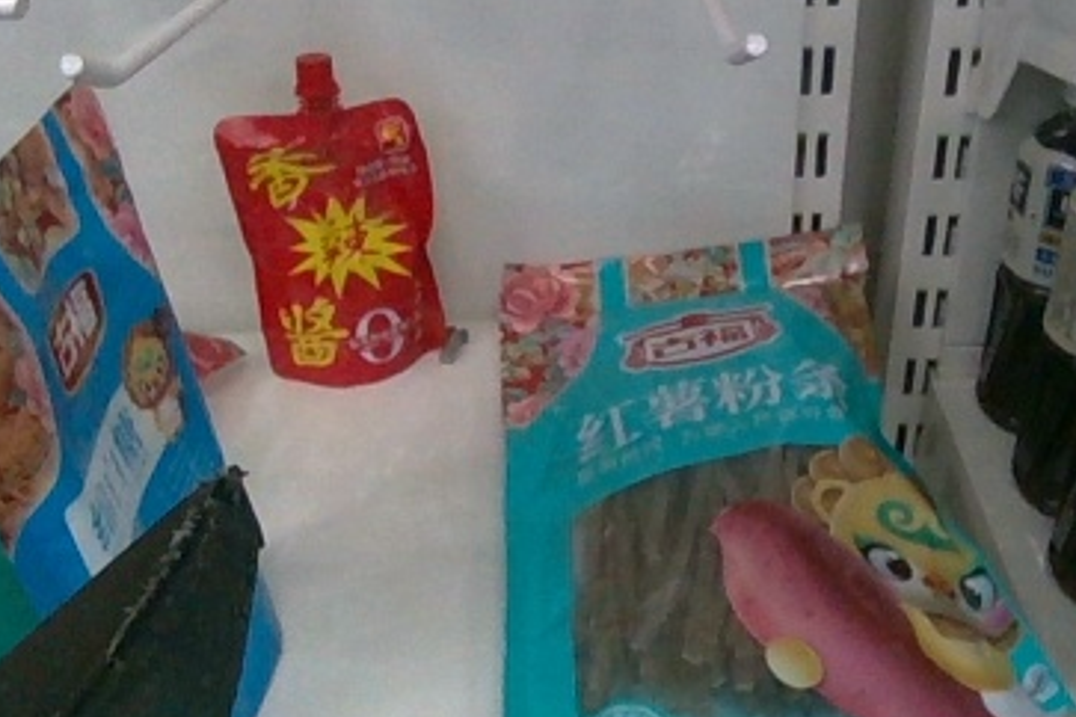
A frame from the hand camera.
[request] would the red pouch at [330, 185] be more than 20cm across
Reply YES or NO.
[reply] NO.
